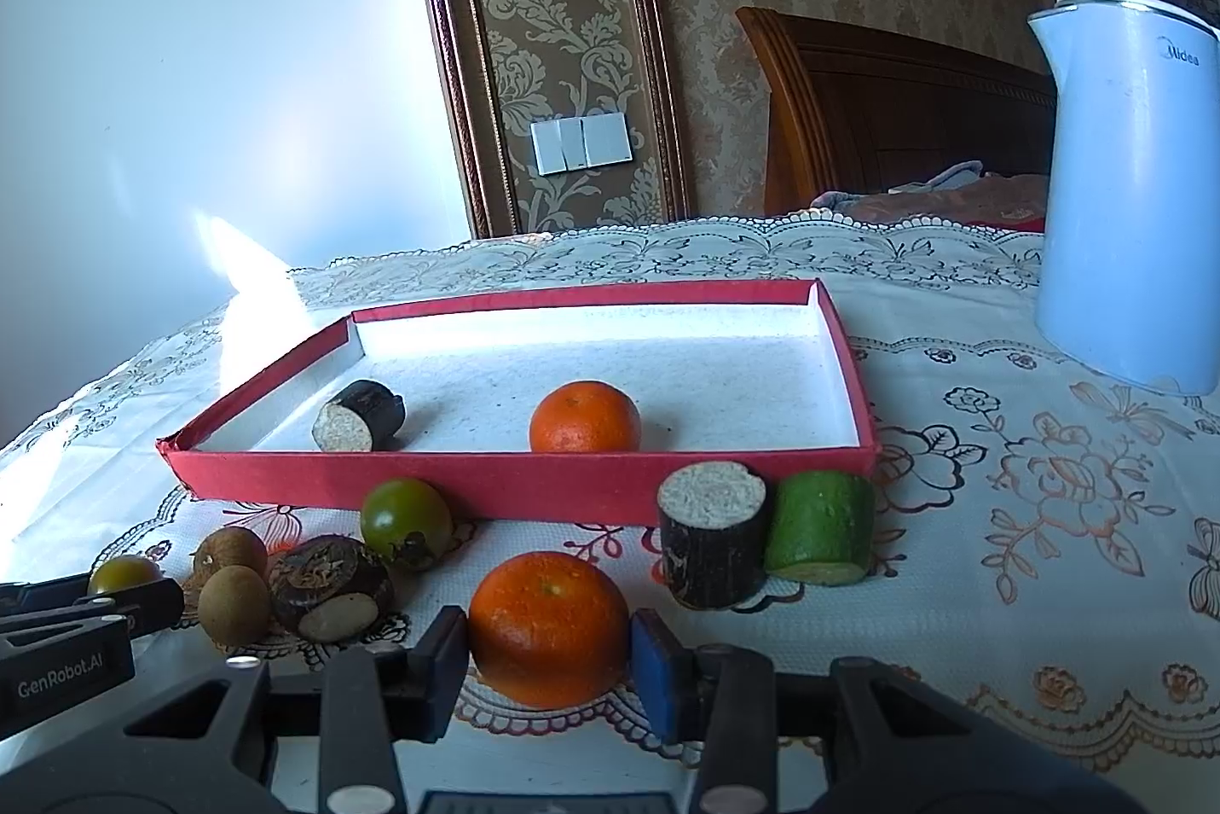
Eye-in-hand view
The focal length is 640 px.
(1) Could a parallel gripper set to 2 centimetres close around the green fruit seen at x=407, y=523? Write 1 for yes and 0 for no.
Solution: 0
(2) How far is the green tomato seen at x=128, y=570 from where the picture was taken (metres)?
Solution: 0.206 metres
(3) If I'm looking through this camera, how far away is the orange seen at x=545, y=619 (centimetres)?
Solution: 13.4 centimetres
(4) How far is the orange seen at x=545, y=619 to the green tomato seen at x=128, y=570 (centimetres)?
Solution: 17.8 centimetres
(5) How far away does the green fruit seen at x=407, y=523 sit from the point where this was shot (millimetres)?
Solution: 216 millimetres
